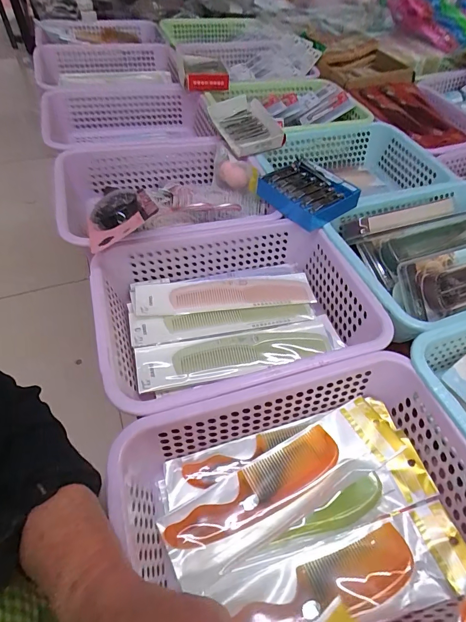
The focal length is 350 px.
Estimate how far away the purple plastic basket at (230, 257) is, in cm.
47.0
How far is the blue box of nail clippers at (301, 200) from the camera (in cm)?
56.1
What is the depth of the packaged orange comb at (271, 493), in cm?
37.1
